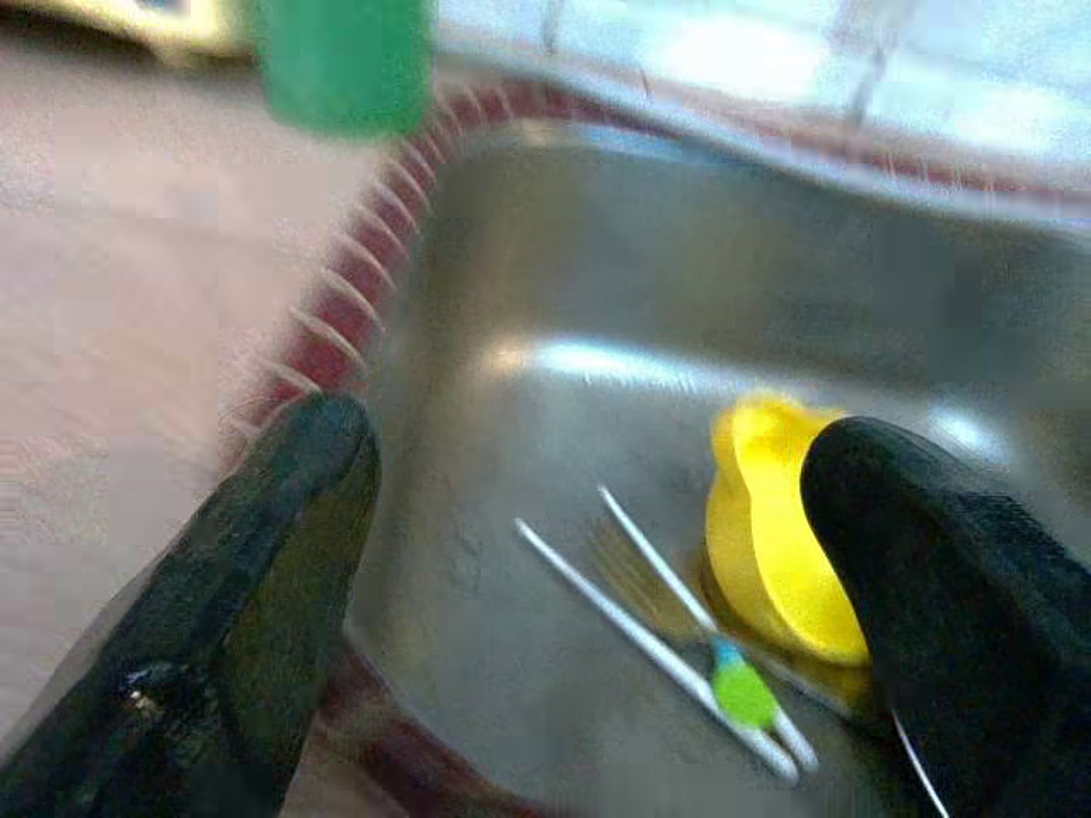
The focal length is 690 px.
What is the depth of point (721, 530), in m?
0.297
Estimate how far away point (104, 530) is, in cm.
11.5
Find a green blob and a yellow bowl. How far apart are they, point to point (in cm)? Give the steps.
Green blob: pixel (747, 702), depth ≈ 26.9 cm
Yellow bowl: pixel (774, 575), depth ≈ 27.5 cm
Offset across the image ≈ 5.0 cm
Depth offset = 27.5 - 26.9 = 0.6 cm
Distance = √(offset across the image² + depth offset²) = √(5.0² + 0.6²) = 5.0 cm
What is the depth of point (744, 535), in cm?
28.5
